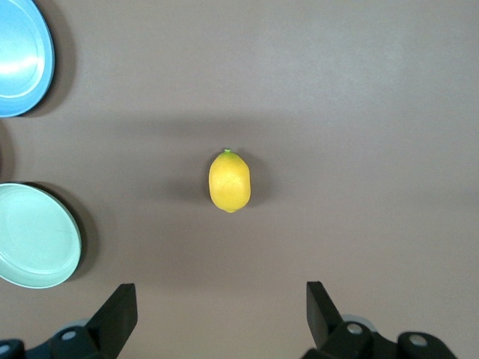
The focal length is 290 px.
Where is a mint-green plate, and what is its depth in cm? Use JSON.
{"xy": [40, 241], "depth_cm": 50.7}
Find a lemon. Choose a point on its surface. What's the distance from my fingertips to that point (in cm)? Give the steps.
Where the fingertips would meet: pixel (222, 286), depth ≈ 16.4 cm
Lemon: pixel (230, 187), depth ≈ 39.7 cm
Forward = object depth - fingertip depth = 39.7 - 16.4 = 23.3 cm
Right of the fingertips ≈ -0.5 cm
Down from the fingertips ≈ -5.1 cm
Straight-line distance = √(forward² + right² + down²) = √(23.3² + (-0.5)² + (-5.1)²) = 23.9 cm
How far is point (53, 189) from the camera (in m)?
0.487
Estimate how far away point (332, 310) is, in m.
0.118
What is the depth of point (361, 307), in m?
0.494
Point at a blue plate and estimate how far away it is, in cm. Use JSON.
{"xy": [27, 55], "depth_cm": 42.3}
